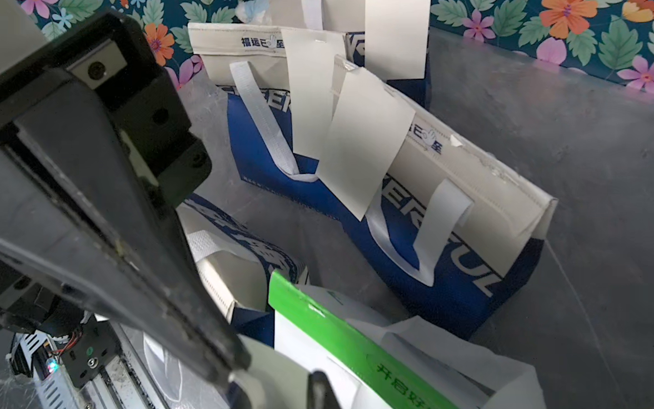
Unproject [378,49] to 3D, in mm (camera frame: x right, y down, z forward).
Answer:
(59, -174, 452)

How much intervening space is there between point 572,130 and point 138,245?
0.634m

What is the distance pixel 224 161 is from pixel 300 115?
0.282 meters

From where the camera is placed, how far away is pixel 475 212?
28.4 centimetres

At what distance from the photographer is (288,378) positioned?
8.8 centimetres

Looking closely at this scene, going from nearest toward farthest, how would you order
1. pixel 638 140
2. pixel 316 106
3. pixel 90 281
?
pixel 90 281, pixel 316 106, pixel 638 140

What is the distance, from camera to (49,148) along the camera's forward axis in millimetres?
82

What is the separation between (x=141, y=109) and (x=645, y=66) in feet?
2.284

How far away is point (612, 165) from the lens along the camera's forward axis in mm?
537

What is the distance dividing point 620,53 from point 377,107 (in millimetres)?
483

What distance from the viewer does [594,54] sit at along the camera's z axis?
2.003 feet

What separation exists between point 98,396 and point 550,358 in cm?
53.9

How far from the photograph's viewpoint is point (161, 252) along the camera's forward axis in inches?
3.15

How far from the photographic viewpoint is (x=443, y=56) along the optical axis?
694 mm

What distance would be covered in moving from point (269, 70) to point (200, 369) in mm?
378

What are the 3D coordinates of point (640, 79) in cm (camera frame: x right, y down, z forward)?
(44.1, -17.0, 59.6)

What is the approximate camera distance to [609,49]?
0.594m

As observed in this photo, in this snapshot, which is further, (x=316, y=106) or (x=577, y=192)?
(x=577, y=192)

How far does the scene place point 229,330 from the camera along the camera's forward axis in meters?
0.081

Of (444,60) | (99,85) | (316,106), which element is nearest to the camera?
(99,85)

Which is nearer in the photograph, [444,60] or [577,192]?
[577,192]

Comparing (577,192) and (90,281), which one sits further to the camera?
(577,192)

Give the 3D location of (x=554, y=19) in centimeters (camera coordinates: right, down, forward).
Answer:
(33.9, -26.4, 60.8)
